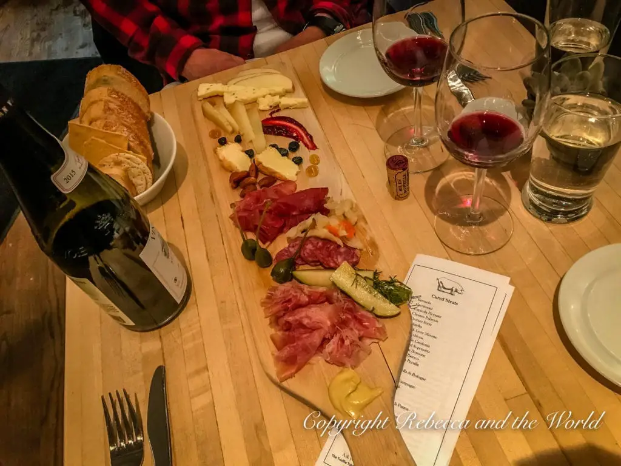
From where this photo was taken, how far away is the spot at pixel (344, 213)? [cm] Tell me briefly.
64.7 cm.
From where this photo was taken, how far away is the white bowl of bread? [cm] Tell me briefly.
67.3 cm.
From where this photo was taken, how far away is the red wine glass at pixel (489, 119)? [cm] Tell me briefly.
56.0 cm.
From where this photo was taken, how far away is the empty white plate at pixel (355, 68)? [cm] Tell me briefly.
78.5 cm.
